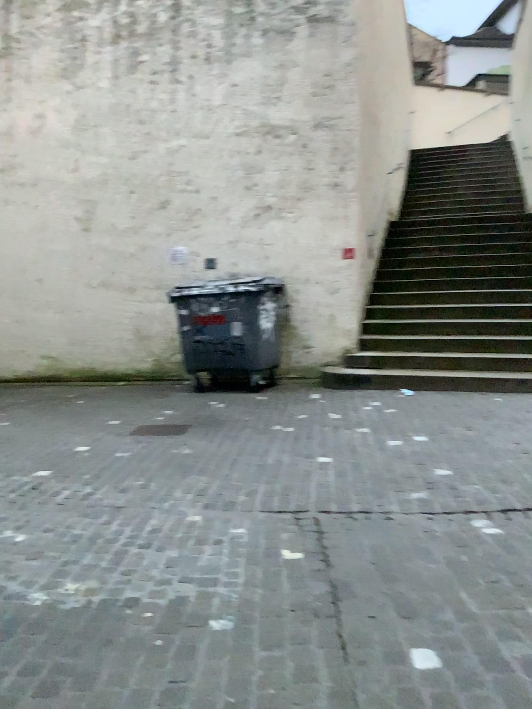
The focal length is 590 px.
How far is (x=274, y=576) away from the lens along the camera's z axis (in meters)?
2.69

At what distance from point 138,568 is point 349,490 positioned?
1524mm

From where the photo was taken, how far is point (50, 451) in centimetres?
497

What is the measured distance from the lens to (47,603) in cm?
251

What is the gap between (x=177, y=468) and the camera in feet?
14.6

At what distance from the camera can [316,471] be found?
423 cm

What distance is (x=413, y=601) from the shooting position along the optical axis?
2420mm

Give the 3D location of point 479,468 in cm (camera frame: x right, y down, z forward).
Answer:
(149, 84, 411)

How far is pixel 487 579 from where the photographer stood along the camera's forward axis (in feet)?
8.59

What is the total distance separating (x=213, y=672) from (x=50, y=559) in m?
1.34

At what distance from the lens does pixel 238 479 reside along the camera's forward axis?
4145 millimetres

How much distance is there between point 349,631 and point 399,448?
249cm

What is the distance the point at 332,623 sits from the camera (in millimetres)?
2264

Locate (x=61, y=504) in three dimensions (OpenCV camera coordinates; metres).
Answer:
(-1.31, 1.01, 3.79)

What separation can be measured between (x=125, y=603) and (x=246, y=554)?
0.68 meters

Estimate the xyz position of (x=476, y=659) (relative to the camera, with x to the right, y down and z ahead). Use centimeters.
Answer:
(72, 106, 201)
